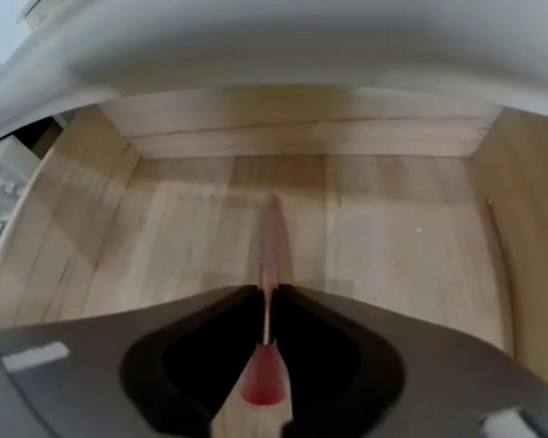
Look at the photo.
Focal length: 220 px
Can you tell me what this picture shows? A gripper with black fingers holds a slender reddish object with a flared end over an otherwise empty, light wooden box or drawer.
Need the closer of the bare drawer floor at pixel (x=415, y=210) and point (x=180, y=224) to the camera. the bare drawer floor at pixel (x=415, y=210)
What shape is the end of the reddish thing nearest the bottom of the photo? Flared, like a cone or bell
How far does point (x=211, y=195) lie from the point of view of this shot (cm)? 16.8 cm
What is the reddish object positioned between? The two black gripper fingers
